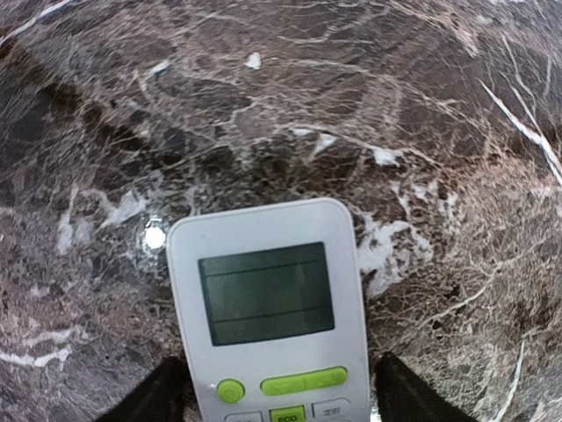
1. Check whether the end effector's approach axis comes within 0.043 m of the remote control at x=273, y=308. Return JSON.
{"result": true}
